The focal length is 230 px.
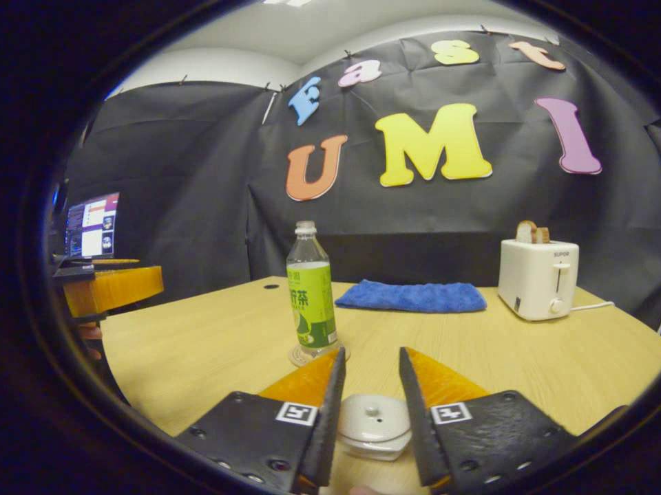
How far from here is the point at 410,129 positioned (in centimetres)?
60.0

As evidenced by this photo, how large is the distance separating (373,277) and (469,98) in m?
0.78

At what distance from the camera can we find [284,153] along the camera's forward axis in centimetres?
97.8

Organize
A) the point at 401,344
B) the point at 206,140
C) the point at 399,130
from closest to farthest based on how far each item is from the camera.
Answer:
1. the point at 401,344
2. the point at 399,130
3. the point at 206,140

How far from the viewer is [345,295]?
550mm

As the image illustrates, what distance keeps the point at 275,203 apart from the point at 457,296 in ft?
2.74

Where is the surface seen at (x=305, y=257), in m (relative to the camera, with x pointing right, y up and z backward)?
(-0.031, -0.013, -0.264)

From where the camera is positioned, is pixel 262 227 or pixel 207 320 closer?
pixel 207 320

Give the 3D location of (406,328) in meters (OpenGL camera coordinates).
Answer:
(0.132, -0.167, -0.352)

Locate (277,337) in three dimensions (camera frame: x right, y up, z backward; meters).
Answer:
(-0.102, -0.177, -0.352)

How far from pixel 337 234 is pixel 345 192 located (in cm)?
17.0

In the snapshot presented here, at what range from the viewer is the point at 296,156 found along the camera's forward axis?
3.028 ft

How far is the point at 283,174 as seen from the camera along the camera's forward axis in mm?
962

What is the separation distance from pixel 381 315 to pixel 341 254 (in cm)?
36.3

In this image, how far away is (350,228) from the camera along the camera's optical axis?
0.74 meters

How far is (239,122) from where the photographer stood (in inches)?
39.39

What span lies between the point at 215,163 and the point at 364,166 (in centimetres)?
77.7

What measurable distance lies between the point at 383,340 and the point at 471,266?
382mm

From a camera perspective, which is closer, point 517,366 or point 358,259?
point 517,366

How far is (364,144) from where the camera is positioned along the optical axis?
2.342ft

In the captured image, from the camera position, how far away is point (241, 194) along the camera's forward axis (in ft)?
3.44

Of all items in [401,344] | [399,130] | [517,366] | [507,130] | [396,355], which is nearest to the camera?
[517,366]

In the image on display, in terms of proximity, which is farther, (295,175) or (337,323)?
(295,175)
